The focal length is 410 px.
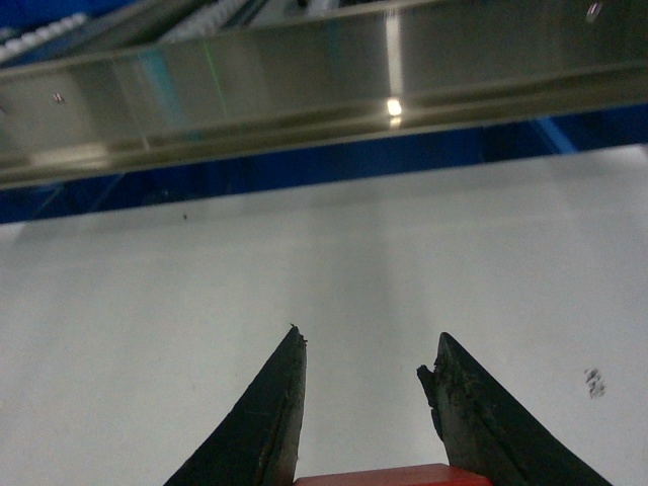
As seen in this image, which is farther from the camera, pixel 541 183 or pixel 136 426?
pixel 541 183

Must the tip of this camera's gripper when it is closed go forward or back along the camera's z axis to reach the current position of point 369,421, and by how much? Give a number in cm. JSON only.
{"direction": "forward", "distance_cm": 17.3}

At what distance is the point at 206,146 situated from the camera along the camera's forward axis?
1.171ft

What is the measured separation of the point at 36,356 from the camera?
358mm

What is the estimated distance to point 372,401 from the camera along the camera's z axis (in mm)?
283

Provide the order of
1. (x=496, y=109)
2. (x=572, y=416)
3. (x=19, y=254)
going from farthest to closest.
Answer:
(x=19, y=254), (x=496, y=109), (x=572, y=416)

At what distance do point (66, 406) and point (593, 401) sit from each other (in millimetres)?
386

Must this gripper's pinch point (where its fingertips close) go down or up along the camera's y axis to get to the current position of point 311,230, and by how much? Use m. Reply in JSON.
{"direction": "up", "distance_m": 0.046}

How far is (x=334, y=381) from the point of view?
0.978 ft

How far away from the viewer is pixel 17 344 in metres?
0.370

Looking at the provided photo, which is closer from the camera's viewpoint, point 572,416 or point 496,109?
point 572,416

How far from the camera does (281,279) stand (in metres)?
0.367

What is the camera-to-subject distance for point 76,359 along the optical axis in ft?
1.143

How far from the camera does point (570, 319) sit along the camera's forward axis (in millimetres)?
302

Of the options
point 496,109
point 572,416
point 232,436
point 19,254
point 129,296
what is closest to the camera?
point 232,436

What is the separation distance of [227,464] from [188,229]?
0.394 metres

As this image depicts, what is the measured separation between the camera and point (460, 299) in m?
0.326

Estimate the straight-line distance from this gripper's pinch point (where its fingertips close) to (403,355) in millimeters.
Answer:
213

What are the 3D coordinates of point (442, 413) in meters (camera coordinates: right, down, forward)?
(0.025, 0.036, 0.091)

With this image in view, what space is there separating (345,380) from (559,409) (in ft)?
0.467

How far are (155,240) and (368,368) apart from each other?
266mm

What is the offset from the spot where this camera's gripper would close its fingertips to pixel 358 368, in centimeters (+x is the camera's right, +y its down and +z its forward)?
(1.1, 6.2, 20.0)

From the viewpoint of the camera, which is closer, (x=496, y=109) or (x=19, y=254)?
(x=496, y=109)

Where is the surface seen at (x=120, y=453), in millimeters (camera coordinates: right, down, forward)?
(-151, 143, 292)

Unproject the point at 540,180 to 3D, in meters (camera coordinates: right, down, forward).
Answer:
(0.204, -0.072, 0.396)

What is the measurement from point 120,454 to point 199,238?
0.203m

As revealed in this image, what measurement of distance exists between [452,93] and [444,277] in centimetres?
14.9
